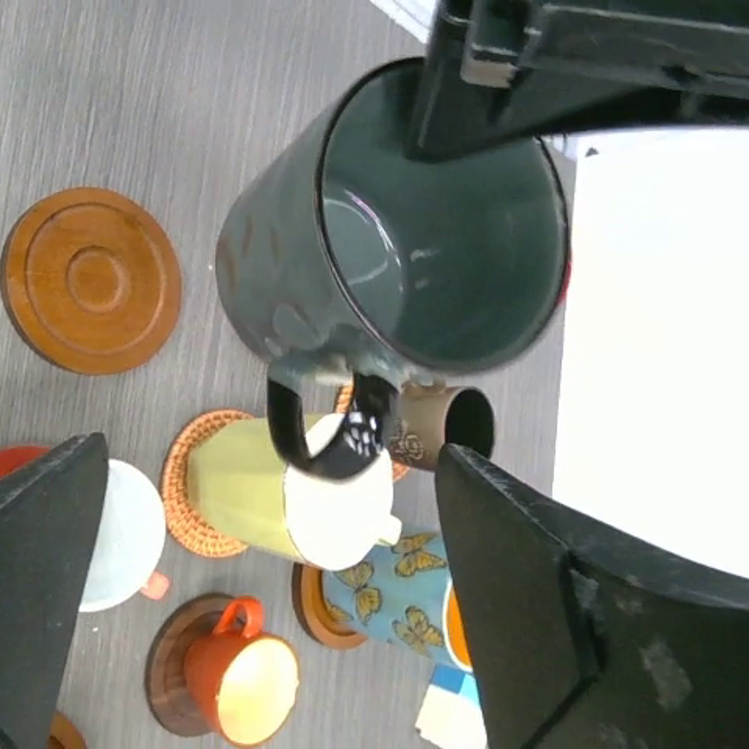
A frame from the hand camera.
- Which of the dark green cup at [392, 258] or the small orange cup at [239, 663] could the wrist camera touch with a longer straight move?
- the small orange cup
- A person stands in front of the camera, facing it. Which of their hands, right or left, is farther from the brown coaster at [88, 269]?
- left
- Relative to the gripper in the camera image, which side does the dark green cup at [392, 258] leave unoccupied, right or left?
- left
- If a depth image from this camera shows near things brighter, would the small orange cup at [239, 663] appear darker than the dark green cup at [392, 258]?
- yes
- Counting pixel columns from the left edge, does the dark coaster at [194, 620] come before the middle column?
- yes
